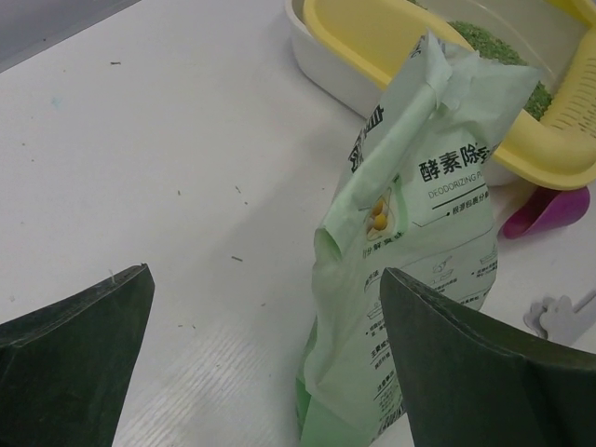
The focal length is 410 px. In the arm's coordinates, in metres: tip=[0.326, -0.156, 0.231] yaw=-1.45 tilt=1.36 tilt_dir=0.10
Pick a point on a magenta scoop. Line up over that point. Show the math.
Magenta scoop: at (552, 209)
Spot straight below the gripper: (249, 364)
Gap right in the picture ~ 0.286 m
Gap up in the picture ~ 0.142 m
Picture right, in the arm's axes = (cos(yaw), sin(yaw)) = (cos(-1.45), sin(-1.45)) = (0.121, -0.993)
Picture up, in the arm's axes = (-sin(yaw), cos(yaw)) = (0.993, 0.121)
Move = gap right * picture right + gap up * picture up = 0.286 * (0.121, -0.993) + 0.142 * (0.993, 0.121) = (0.176, -0.267) m
Target = tip + move = (0.326, -0.156) + (0.176, -0.267) = (0.502, -0.423) m
Distance to move = sqrt(0.176**2 + (-0.267)**2) = 0.320 m
Lined up already (within 0.02 m)? 0.320 >= 0.02, so no
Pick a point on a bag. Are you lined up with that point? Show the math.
Bag: at (407, 221)
Spot straight below the gripper: (249, 364)
Gap right in the picture ~ 0.080 m
Gap up in the picture ~ 0.052 m
Picture right, in the arm's axes = (cos(yaw), sin(yaw)) = (cos(-1.45), sin(-1.45)) = (0.121, -0.993)
Picture up, in the arm's axes = (-sin(yaw), cos(yaw)) = (0.993, 0.121)
Move = gap right * picture right + gap up * picture up = 0.080 * (0.121, -0.993) + 0.052 * (0.993, 0.121) = (0.061, -0.073) m
Target = tip + move = (0.326, -0.156) + (0.061, -0.073) = (0.387, -0.229) m
Distance to move = sqrt(0.061**2 + (-0.073)**2) = 0.095 m
Lined up (within 0.02 m)? 0.095 >= 0.02, so no
